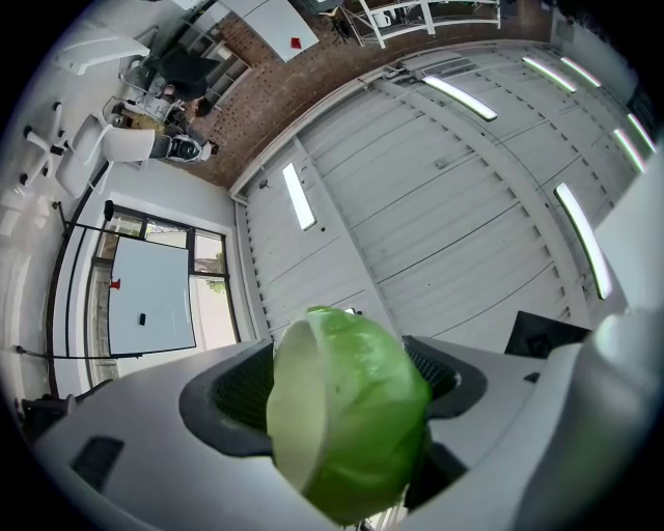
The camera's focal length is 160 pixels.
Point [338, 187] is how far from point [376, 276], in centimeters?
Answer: 131.4 cm
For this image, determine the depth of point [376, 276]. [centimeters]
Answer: 166.2 cm
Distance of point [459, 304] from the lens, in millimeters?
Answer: 1255 mm
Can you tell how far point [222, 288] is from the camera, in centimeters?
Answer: 234.2 cm
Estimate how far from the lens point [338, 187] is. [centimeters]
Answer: 203.6 cm
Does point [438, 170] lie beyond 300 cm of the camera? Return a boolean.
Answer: false
